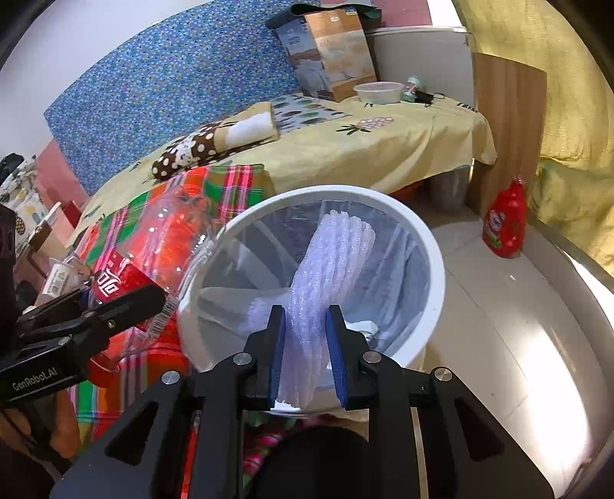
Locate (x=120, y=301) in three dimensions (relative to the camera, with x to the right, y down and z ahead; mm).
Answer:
(-98, 25, 99)

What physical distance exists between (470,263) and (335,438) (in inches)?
31.56

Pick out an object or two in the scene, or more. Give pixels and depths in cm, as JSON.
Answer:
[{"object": "bed", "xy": [383, 146], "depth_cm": 55.8}, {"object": "white round bin", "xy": [429, 245], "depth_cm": 17.9}]

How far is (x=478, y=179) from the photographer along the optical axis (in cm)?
73.0

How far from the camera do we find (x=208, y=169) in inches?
20.04

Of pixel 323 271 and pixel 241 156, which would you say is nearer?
pixel 323 271

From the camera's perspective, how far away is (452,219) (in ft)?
2.79

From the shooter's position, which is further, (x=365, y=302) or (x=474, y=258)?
(x=474, y=258)

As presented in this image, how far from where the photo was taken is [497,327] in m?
0.52

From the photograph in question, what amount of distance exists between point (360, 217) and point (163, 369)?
258 mm

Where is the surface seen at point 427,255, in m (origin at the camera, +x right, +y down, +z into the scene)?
(0.104, 0.000, 0.174)

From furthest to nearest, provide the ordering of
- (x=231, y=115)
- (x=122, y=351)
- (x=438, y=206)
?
(x=231, y=115) > (x=438, y=206) > (x=122, y=351)

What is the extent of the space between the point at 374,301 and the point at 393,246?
88 mm

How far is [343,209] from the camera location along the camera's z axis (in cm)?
27.7

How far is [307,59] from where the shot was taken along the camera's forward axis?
0.88 m

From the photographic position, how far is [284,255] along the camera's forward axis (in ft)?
1.08

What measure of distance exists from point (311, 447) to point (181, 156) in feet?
2.80

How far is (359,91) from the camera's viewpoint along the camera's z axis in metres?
0.83
